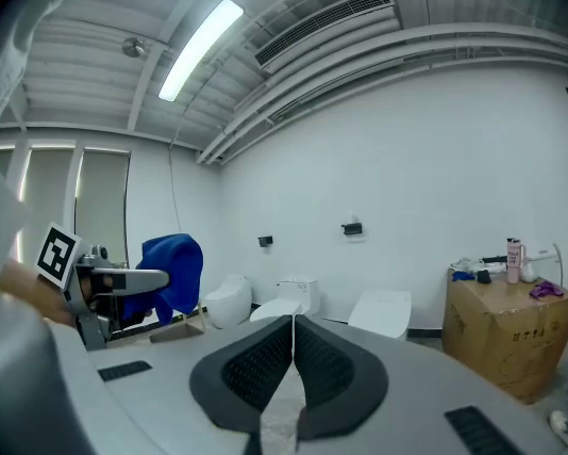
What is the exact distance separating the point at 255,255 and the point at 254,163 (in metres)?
1.311

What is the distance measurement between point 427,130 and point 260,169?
6.421 ft

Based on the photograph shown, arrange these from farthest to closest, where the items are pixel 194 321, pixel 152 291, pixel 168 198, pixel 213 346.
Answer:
pixel 168 198
pixel 194 321
pixel 152 291
pixel 213 346

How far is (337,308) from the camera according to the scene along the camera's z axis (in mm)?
1505

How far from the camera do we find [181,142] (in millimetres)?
2117

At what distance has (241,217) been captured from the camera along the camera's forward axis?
95.55 inches

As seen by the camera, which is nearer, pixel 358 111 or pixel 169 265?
pixel 169 265

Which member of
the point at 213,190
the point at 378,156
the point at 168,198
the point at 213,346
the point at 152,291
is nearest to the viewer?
the point at 213,346

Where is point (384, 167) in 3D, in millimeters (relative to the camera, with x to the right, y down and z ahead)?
(879, -547, 1239)

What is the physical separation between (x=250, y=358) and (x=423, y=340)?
5.861 ft

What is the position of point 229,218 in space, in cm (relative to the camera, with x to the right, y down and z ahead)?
(-91.2, -14.8, 263.4)

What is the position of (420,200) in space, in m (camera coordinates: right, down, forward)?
(1.113, -0.242, 1.057)

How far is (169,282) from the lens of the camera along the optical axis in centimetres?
19.8

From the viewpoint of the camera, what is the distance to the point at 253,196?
225.5 cm

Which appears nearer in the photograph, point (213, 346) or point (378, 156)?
point (213, 346)

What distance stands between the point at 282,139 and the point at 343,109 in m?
0.814

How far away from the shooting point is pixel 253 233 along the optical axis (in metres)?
2.266

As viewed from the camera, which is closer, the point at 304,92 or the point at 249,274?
the point at 304,92

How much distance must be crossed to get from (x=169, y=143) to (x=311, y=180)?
2.317 metres

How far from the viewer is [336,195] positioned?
152.3 cm

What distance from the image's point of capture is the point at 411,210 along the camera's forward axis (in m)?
1.107

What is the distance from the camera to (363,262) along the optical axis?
4.462 feet

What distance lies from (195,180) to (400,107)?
113.38 inches
